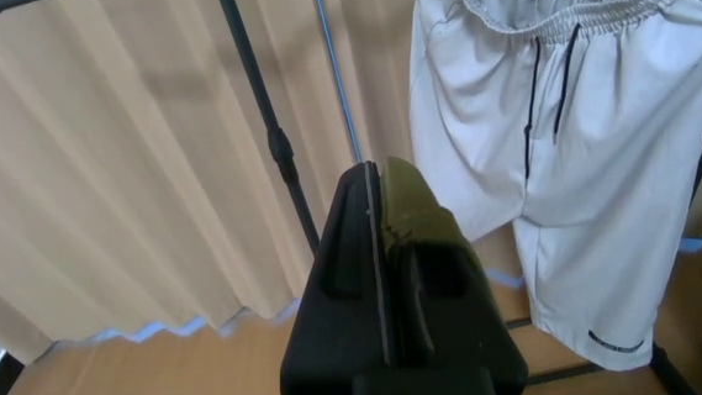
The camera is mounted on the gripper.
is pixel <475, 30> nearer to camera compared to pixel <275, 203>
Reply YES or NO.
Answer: YES.
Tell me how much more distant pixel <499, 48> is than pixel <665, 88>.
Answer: 137mm.
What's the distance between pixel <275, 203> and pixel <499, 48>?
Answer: 628mm.
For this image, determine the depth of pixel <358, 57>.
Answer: 779mm.
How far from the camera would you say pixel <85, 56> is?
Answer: 795mm.
